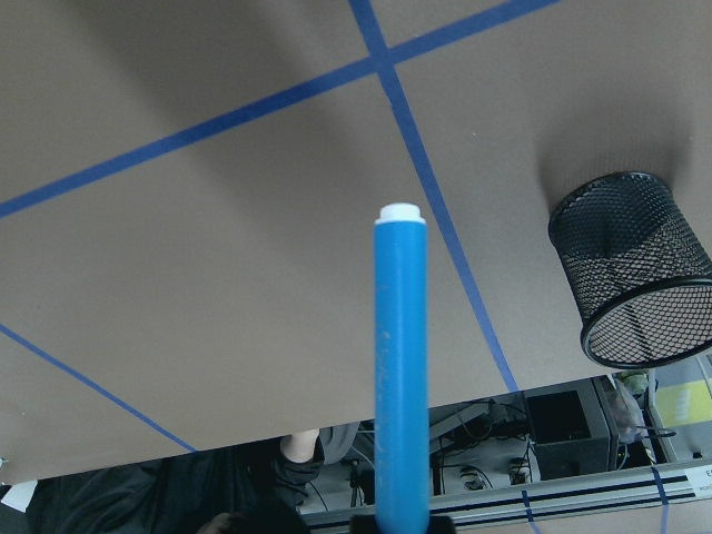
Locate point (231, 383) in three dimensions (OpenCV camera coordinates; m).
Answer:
(-0.131, 0.124, 0.540)

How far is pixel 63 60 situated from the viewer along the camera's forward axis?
0.277m

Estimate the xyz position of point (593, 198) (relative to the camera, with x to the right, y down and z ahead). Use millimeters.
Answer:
(157, -44, 339)

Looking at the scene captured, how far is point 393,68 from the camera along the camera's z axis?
282mm

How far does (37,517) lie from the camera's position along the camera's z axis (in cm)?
88.4

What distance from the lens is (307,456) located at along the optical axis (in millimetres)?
1142

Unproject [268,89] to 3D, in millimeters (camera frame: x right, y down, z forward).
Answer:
(-50, -100, 291)

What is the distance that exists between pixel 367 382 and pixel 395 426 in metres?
0.419

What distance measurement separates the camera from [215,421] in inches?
23.89

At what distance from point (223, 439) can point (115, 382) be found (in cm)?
16.9

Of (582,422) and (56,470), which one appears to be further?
(582,422)

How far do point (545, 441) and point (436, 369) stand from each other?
3.839 ft

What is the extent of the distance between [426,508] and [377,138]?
23.2 cm

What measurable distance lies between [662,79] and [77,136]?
1.130 feet

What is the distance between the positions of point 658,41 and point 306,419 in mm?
500

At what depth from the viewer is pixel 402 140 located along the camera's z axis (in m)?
0.317

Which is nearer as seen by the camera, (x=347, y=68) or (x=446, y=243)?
(x=347, y=68)

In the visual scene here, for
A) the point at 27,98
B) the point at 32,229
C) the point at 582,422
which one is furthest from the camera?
the point at 582,422

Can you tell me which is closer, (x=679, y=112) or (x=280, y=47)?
(x=280, y=47)

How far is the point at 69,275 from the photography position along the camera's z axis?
0.411m

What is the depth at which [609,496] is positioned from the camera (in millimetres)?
979

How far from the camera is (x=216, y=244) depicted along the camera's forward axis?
0.384 meters

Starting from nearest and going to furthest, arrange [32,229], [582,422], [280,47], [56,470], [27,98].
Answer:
[280,47] → [27,98] → [32,229] → [56,470] → [582,422]
